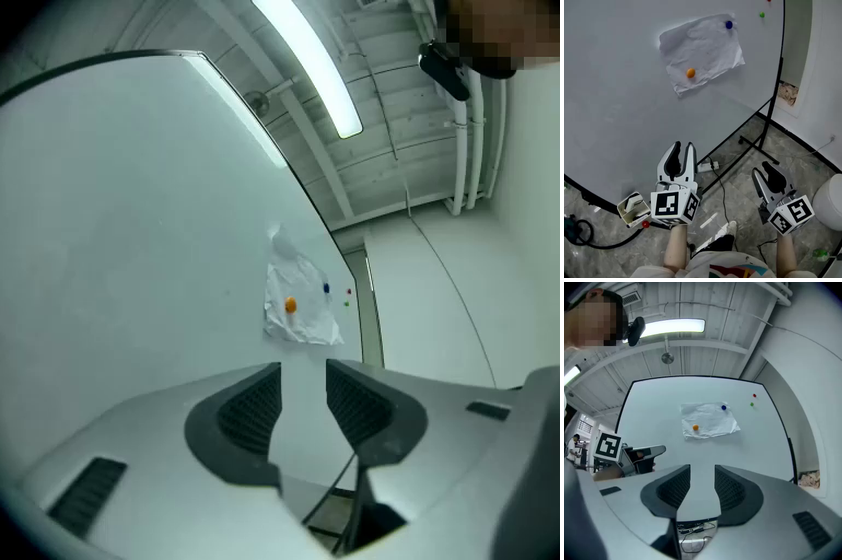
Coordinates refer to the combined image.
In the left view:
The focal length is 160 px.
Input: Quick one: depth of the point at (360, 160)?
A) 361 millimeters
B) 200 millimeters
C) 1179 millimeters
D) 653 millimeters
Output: C
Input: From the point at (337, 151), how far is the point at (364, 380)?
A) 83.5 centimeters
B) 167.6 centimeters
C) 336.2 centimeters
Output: B
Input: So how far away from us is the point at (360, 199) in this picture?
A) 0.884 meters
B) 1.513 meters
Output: B
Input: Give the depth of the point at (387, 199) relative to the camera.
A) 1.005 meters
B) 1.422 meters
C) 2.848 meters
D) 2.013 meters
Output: B
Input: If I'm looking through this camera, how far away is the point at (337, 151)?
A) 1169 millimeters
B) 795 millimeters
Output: A
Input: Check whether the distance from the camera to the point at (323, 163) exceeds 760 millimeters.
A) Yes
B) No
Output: A
